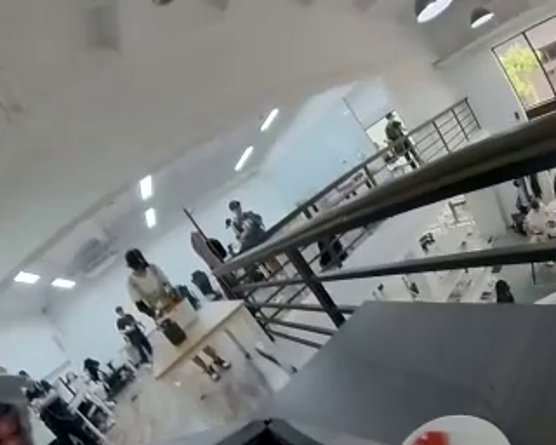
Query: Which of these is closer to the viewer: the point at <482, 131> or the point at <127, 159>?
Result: The point at <127, 159>.
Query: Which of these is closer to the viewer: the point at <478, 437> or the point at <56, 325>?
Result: The point at <478, 437>.
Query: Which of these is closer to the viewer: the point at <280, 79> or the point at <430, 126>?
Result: The point at <280, 79>.
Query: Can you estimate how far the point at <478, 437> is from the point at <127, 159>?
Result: 2.70 metres.
